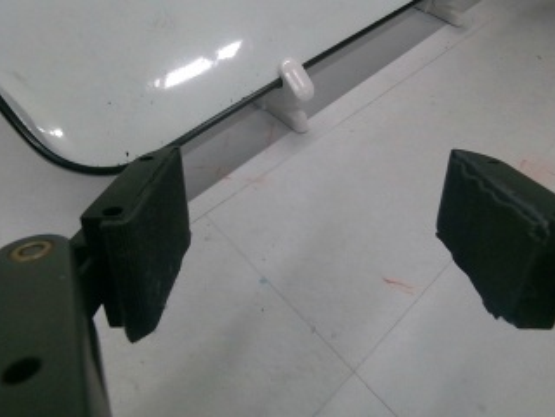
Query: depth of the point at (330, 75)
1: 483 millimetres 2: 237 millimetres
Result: 2: 237 millimetres
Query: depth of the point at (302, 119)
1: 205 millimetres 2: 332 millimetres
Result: 1: 205 millimetres
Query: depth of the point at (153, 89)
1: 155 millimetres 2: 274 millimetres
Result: 1: 155 millimetres
